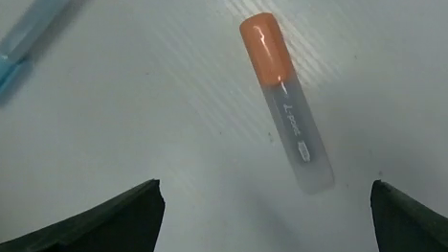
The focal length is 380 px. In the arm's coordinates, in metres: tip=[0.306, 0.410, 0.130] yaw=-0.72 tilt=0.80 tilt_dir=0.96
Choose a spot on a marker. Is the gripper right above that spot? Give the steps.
Marker: at (286, 106)
Where the gripper would land: (290, 157)
Offset right in the image ~ -0.002 m
Offset up in the image ~ 0.034 m
Image right, in the arm's axes = (cos(yaw), sin(yaw)) = (cos(-0.72), sin(-0.72)) = (0.752, -0.659)
Image up, in the arm's axes = (-sin(yaw), cos(yaw)) = (0.659, 0.752)
Move = offset right * image right + offset up * image up = -0.002 * (0.752, -0.659) + 0.034 * (0.659, 0.752) = (0.021, 0.027) m
New position = tip + move = (0.306, 0.410) + (0.021, 0.027) = (0.327, 0.437) m
Length of the move = sqrt(0.021**2 + 0.027**2) = 0.034 m
Lined up (within 0.02 m)? 0.034 >= 0.02, so no
